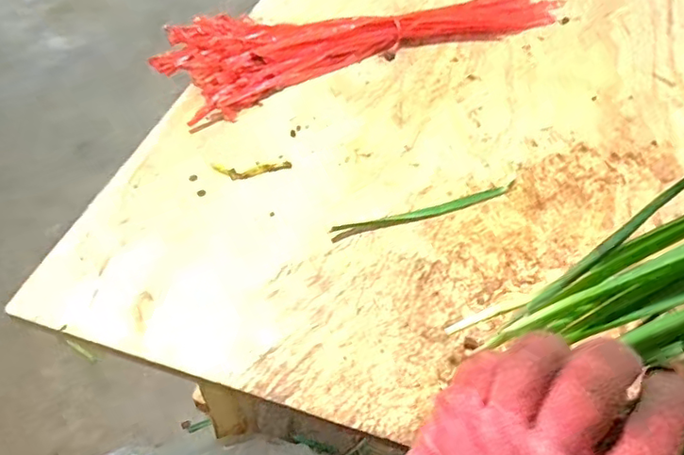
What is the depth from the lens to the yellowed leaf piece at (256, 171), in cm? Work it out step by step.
Edges: (213, 169), (292, 165)
Real span parallel to the image plane ~ 5.8 cm
Apparent span = sqrt((292 - 213)**2 + (169 - 165)**2) = 79 px
Focal length ~ 570 px
Depth = focal length * real span / apparent span = 570 * 5.8 / 79 = 41.8 cm
